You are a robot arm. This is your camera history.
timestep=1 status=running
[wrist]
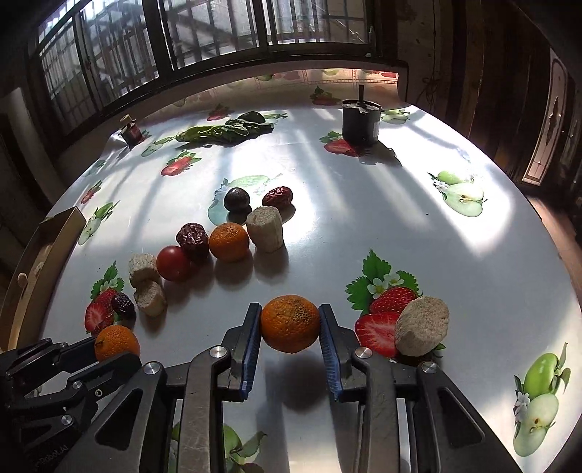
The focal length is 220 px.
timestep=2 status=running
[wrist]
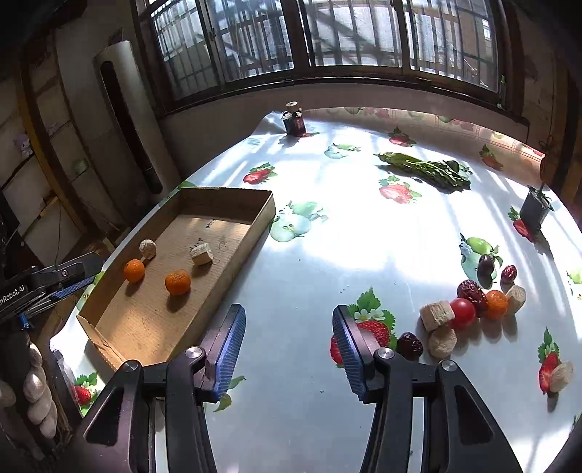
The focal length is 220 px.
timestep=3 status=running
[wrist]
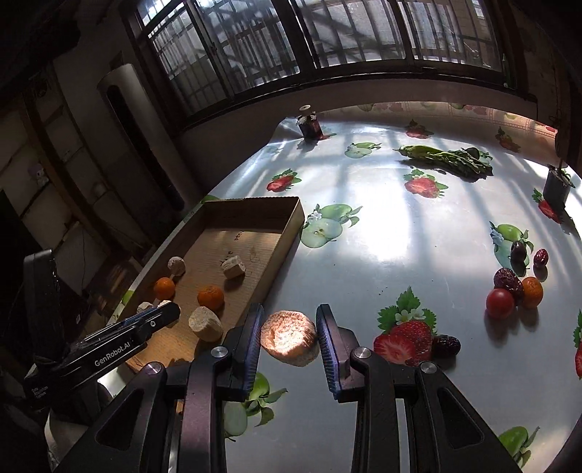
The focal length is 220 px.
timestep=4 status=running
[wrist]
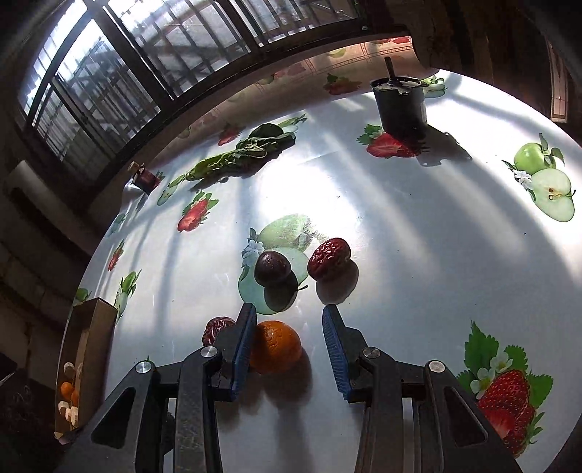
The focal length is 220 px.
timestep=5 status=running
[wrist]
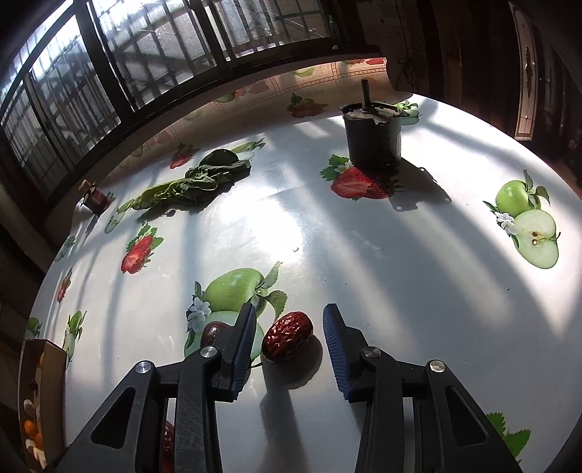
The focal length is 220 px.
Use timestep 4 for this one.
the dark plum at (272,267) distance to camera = 151 millimeters
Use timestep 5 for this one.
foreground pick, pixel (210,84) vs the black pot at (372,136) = The black pot at (372,136)
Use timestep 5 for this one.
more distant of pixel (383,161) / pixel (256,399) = Pixel (383,161)
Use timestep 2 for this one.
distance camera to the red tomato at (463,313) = 156 millimeters
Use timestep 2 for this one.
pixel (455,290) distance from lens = 194 millimeters
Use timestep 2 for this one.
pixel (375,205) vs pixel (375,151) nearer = Pixel (375,205)
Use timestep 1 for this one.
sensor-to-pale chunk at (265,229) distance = 167 millimeters
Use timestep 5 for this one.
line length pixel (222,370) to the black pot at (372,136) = 207 millimeters
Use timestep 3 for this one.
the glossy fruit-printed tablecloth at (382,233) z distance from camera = 262 millimeters
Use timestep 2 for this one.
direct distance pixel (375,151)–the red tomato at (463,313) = 403 millimeters
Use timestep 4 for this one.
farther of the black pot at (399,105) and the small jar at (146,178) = The small jar
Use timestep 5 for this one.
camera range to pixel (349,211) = 176 millimeters
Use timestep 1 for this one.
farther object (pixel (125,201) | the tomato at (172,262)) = Pixel (125,201)
